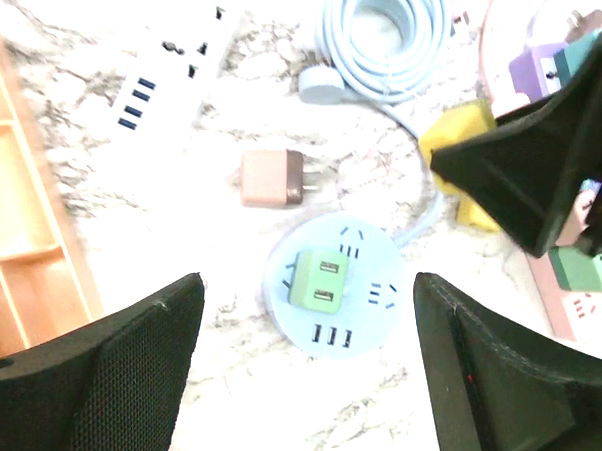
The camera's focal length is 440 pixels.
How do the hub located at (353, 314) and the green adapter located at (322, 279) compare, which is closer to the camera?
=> The green adapter
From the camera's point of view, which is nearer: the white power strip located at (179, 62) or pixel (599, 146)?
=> Pixel (599, 146)
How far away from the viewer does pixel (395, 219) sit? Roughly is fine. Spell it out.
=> Thirty-seven centimetres
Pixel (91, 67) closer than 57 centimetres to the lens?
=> Yes
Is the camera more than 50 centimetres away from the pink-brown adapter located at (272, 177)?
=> No
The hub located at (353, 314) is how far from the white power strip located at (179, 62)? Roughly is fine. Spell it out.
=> Twenty-two centimetres
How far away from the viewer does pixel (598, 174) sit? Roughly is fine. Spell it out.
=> Seventeen centimetres
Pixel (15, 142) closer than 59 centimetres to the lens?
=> Yes
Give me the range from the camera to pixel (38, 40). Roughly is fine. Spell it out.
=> Thirty-two centimetres
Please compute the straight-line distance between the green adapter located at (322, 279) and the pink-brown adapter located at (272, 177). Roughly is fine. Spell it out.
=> Nine centimetres
